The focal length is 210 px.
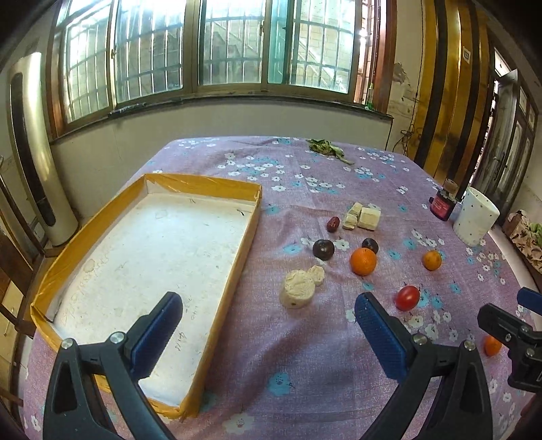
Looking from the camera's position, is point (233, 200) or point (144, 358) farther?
point (233, 200)

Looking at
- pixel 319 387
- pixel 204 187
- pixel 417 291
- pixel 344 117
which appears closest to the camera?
pixel 319 387

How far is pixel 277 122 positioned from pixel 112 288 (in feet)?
4.123

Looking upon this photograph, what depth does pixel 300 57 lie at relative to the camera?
3.287 ft

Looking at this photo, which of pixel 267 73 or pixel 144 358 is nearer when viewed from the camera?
pixel 144 358

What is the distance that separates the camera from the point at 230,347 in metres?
0.170

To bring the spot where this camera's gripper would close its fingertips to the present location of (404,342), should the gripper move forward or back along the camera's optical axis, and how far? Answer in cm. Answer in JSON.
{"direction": "back", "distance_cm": 7.0}

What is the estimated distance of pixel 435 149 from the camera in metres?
0.994

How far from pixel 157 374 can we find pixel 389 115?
1651 millimetres

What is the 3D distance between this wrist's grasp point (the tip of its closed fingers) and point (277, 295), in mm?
94

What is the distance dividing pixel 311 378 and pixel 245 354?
6.4 cm

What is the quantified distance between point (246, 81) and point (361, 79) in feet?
2.677

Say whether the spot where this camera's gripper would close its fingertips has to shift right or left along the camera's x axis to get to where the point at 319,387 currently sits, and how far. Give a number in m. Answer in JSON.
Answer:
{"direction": "right", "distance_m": 0.046}

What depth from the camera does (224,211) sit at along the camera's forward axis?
324mm

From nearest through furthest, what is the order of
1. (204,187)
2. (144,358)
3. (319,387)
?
(144,358) → (319,387) → (204,187)

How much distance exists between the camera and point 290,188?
0.394 meters

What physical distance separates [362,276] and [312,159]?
370mm

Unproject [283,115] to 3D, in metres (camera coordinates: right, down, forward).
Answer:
(0.097, -0.727, 1.137)

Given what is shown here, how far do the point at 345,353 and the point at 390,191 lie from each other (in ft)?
1.310

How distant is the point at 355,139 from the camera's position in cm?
124.3

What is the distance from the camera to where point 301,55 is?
0.990 metres

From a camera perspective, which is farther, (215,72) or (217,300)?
(215,72)

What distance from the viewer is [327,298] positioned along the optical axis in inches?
8.49

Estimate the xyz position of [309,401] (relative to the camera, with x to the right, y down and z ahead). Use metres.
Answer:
(0.036, 0.144, 0.132)

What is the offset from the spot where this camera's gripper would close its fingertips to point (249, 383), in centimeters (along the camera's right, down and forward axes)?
(-1.5, 9.3, 1.2)

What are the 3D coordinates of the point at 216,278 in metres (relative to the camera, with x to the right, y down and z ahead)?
(-0.058, 0.052, 0.228)

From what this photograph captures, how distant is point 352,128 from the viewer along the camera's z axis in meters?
1.195
